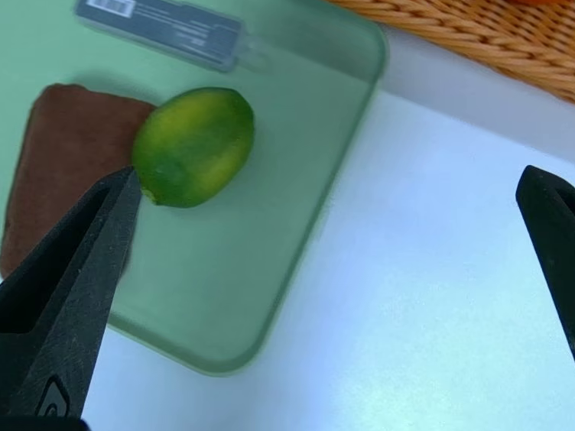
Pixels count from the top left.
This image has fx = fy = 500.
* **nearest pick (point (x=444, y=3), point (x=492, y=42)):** Point (x=492, y=42).
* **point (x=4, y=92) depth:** 0.369 m.
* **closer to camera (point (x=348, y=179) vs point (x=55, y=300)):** Point (x=55, y=300).
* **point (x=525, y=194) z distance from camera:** 0.116 m.
